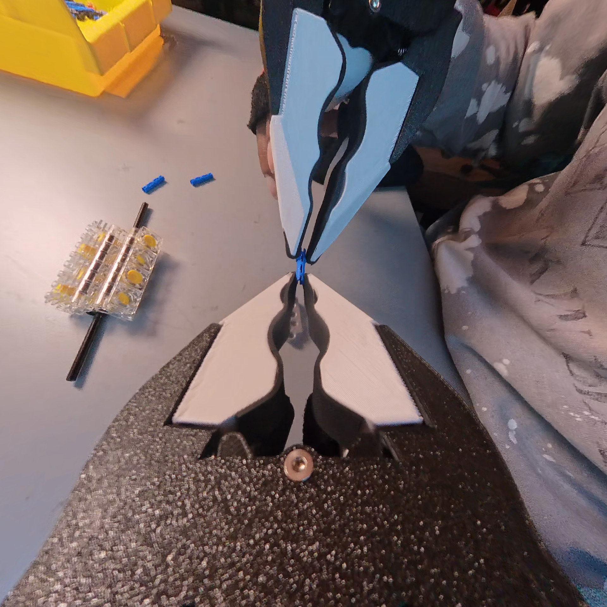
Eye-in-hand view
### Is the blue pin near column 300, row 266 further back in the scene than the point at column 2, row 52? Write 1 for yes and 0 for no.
0

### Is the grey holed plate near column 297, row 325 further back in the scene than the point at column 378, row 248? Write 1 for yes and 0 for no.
0

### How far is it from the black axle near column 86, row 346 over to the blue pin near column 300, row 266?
About 14.4 cm.

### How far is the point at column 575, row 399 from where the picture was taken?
It's about 14.6 cm away.

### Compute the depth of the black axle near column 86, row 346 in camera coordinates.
It's about 16.0 cm away.

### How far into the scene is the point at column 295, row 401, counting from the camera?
18.1 cm from the camera.

